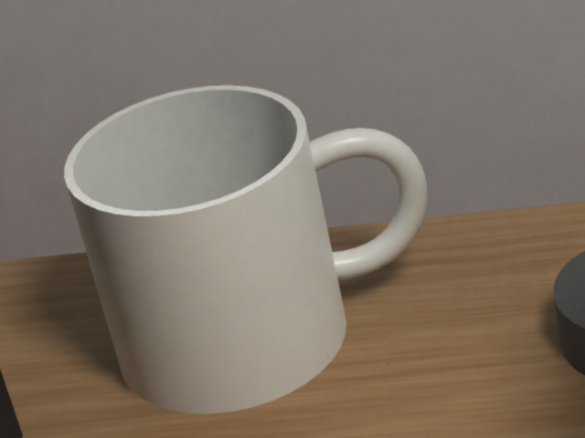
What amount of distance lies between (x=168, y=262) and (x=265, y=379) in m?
0.057

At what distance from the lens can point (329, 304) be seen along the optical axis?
61.7cm

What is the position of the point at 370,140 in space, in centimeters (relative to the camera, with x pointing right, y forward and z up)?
(2.6, 60.7, 2.6)

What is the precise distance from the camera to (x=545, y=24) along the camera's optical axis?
964mm

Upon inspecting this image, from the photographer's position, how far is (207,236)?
0.572 m

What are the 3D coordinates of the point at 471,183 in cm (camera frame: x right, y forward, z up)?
(10.1, 102.3, 2.0)

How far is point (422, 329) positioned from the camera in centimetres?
62.8

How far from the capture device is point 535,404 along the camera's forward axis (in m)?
0.583

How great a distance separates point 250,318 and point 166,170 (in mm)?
81

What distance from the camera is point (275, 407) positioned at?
0.607 metres

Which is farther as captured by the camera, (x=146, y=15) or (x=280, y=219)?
(x=146, y=15)

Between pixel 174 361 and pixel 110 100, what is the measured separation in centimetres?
43.4

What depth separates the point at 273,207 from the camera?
1.899 ft

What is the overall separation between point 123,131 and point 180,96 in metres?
0.023

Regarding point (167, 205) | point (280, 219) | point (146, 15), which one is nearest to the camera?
point (280, 219)

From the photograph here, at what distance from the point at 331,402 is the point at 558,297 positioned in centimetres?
8.3

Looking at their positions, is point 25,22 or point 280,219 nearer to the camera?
point 280,219

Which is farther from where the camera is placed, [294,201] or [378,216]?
[378,216]

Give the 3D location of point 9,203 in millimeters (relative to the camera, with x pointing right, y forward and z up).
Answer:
(-165, 1059, 9)

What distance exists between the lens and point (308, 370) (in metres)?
0.613

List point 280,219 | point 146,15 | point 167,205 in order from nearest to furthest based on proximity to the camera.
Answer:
point 280,219
point 167,205
point 146,15

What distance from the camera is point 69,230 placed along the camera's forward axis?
41.97 inches

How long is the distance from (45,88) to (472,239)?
0.409 meters
